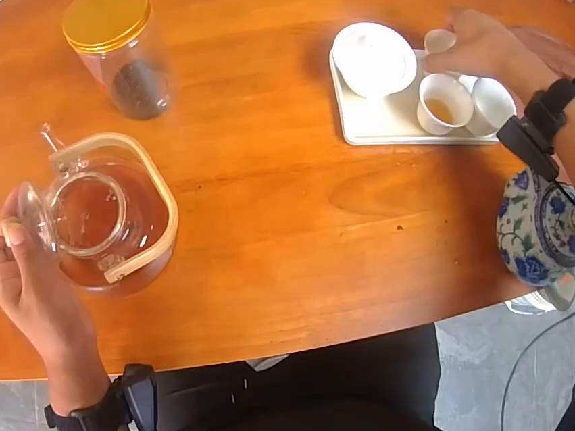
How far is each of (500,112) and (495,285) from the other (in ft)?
0.65

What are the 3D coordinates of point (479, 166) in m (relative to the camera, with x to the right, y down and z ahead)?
(0.231, -0.059, 0.456)

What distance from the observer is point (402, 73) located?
0.42m

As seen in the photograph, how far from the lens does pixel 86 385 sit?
292mm

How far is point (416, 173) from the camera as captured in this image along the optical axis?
45.2 centimetres

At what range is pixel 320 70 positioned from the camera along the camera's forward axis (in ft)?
1.56

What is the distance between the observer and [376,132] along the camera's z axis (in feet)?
1.47

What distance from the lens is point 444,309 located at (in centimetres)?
42.8

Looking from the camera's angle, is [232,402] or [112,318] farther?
[232,402]

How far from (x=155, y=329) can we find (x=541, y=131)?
1.366ft

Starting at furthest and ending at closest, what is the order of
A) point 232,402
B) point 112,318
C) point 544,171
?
point 232,402, point 112,318, point 544,171

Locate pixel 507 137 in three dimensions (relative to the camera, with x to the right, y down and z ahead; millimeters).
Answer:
(217, -75, 358)

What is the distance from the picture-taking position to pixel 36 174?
0.43 m

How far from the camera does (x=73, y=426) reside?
0.28 m

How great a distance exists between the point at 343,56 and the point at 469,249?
247 mm

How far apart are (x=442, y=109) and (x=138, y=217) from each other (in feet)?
1.15

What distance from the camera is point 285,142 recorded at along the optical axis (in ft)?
1.48

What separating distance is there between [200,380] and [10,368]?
0.28 m

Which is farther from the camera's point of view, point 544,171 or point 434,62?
point 434,62

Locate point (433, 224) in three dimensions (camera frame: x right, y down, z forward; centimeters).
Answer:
(16.2, 0.8, 43.9)

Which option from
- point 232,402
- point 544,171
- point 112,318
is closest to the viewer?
point 544,171

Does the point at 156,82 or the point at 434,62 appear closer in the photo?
the point at 434,62

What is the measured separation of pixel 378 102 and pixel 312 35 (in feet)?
0.40
